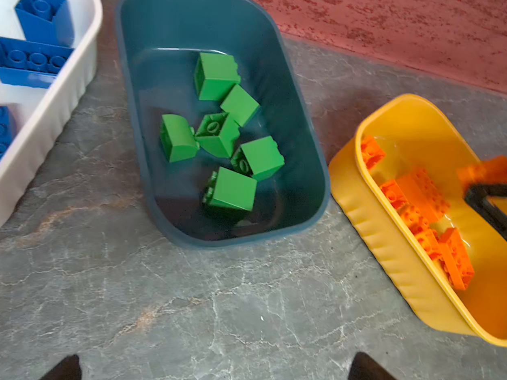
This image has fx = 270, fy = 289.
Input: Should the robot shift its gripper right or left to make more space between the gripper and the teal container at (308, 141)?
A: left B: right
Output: A
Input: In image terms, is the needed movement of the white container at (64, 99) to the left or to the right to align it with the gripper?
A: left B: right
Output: B
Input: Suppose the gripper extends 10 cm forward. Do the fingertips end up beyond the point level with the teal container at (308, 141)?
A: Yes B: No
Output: B
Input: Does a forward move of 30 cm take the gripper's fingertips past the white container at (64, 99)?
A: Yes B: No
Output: A
